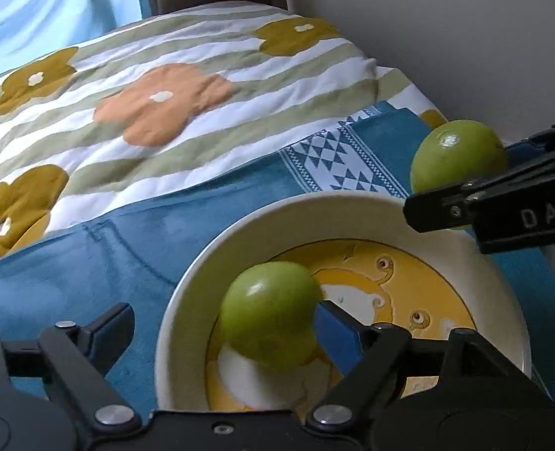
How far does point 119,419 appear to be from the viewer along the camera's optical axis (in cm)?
5.7

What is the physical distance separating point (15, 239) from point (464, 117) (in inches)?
38.90

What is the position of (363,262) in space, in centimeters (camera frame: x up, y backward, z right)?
(-2.3, -23.1, 5.5)

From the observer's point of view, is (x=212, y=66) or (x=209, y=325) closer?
(x=209, y=325)

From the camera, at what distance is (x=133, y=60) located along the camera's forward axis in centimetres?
81.0

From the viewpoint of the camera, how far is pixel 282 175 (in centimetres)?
29.4

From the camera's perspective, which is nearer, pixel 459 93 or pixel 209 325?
pixel 209 325

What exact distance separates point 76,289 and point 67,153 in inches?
19.20

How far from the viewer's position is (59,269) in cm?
23.7

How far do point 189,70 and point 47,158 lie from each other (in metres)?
0.370

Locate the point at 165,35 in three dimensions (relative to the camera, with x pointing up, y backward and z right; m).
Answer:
(0.521, -0.879, -0.290)

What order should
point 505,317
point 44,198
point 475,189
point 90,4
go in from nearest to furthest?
1. point 475,189
2. point 505,317
3. point 44,198
4. point 90,4

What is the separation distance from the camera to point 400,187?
0.278 meters

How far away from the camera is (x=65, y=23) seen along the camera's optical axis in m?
1.077

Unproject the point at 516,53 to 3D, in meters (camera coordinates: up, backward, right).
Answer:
(0.343, -0.580, 0.506)

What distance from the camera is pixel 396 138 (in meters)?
0.308

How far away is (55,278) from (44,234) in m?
0.302

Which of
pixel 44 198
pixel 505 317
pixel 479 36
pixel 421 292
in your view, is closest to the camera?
pixel 505 317

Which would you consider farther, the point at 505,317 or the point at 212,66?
the point at 212,66

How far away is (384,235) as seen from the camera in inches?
9.23

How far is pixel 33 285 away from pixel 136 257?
0.085 m

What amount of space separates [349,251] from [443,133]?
3.88 inches

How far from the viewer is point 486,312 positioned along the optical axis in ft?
0.627
